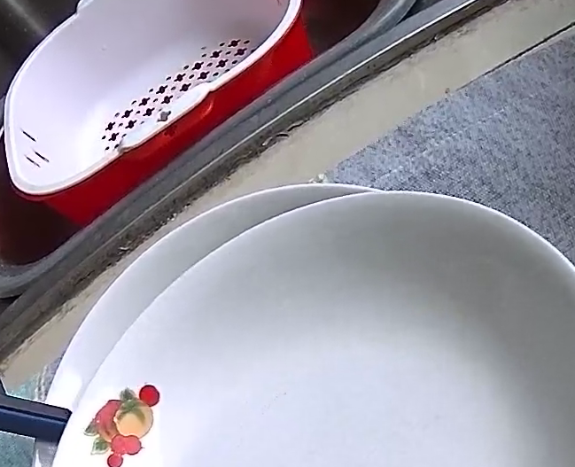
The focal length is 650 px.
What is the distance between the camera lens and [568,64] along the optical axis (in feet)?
0.874

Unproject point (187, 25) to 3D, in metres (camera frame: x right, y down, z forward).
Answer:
(-0.078, -0.159, 0.481)

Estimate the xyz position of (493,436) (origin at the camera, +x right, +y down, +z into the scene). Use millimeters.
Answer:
(46, 45, 139)

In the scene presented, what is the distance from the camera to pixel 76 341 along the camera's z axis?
0.779 feet

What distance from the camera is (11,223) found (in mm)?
409

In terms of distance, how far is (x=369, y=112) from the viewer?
0.296 meters

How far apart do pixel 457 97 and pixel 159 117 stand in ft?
0.473

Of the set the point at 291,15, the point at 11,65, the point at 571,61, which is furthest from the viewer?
the point at 11,65

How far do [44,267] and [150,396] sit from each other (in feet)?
0.597

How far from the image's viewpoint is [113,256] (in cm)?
31.5

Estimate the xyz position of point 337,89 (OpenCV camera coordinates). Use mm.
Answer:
(22, -69, 309)

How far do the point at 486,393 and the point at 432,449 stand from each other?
0.066 feet

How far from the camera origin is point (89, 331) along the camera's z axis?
0.238m

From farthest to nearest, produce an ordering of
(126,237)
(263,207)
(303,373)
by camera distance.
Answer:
(126,237) → (263,207) → (303,373)

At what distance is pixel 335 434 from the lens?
0.166 m

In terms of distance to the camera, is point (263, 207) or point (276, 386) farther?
point (263, 207)

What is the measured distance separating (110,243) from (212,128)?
7.7cm

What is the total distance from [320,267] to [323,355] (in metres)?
0.024

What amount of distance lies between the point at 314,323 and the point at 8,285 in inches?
9.67

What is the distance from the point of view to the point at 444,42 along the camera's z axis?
0.304 metres

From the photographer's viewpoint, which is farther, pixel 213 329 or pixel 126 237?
pixel 126 237

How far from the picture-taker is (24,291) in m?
0.349
